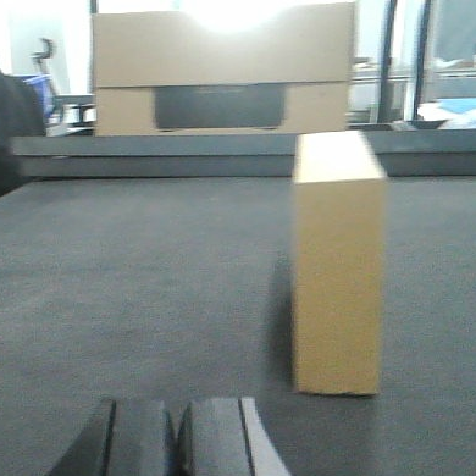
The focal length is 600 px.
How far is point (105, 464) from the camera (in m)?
0.090
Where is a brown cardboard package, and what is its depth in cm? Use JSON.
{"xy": [341, 180], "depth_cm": 37.1}
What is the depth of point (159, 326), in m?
0.547
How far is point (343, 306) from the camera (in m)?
0.399
